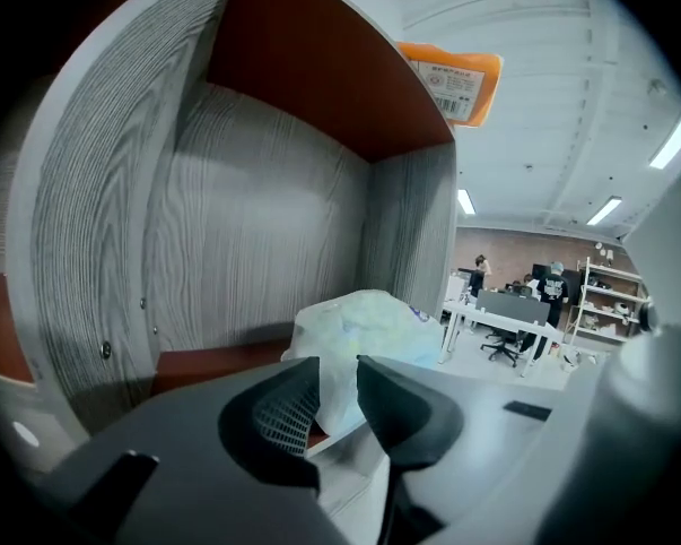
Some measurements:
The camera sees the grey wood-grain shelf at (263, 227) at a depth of 0.16m.
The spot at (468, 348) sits 2.55m from the camera.
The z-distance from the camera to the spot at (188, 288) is 0.12m.
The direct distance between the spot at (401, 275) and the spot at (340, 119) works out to 0.20m.
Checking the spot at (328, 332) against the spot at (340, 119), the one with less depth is the spot at (328, 332).
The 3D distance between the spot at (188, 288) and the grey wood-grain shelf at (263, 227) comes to 0.09m.
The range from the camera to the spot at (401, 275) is 0.21m.
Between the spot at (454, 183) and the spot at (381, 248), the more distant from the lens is the spot at (381, 248).
